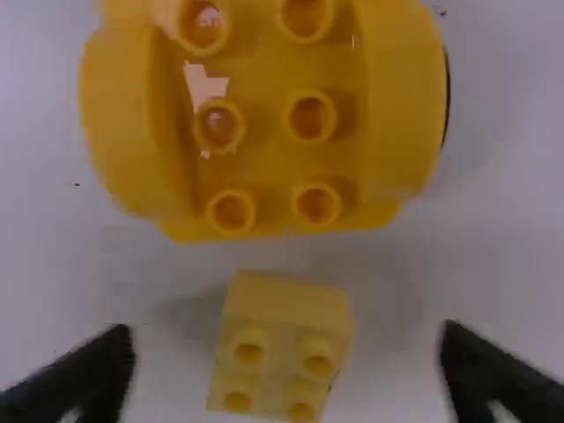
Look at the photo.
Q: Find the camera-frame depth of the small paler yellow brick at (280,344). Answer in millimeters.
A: Roughly 82 millimeters.
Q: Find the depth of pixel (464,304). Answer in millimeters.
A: Roughly 101 millimeters.
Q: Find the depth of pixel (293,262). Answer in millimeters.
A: Roughly 96 millimeters.
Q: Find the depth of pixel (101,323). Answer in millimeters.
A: Roughly 107 millimeters.
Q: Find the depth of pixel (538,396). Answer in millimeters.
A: Roughly 59 millimeters.
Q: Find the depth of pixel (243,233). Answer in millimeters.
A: Roughly 69 millimeters.
